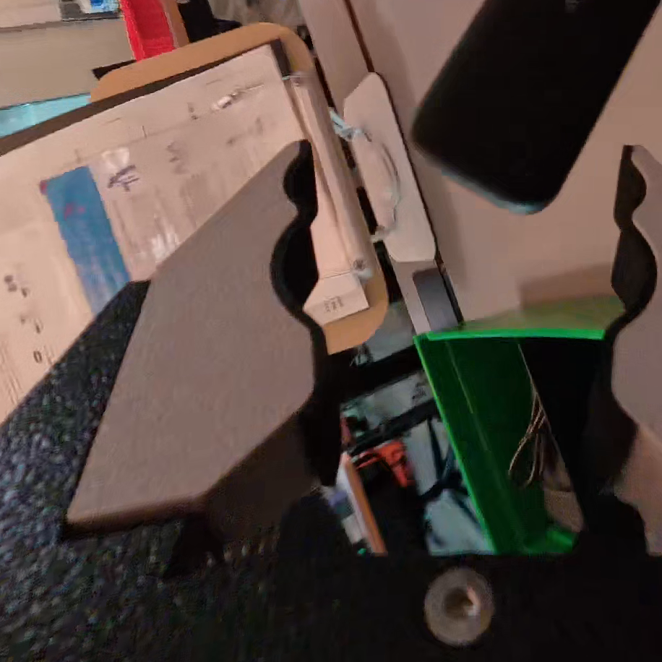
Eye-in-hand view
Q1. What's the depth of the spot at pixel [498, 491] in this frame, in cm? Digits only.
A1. 52.4

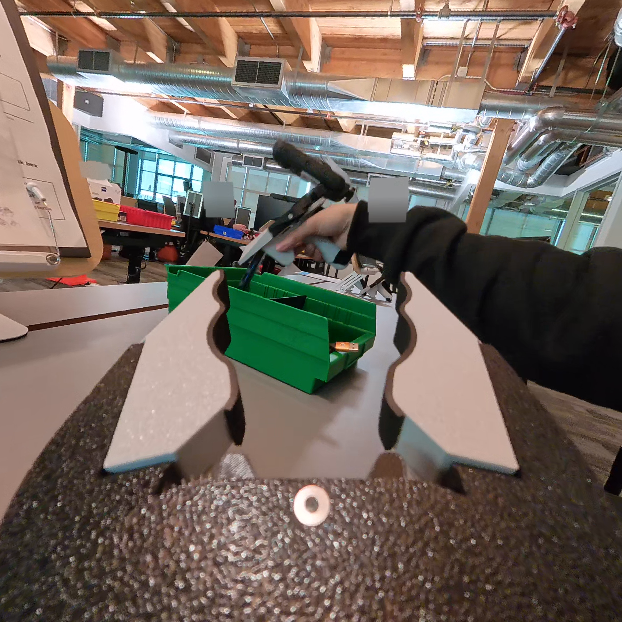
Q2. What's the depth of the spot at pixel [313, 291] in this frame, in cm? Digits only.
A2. 57.1

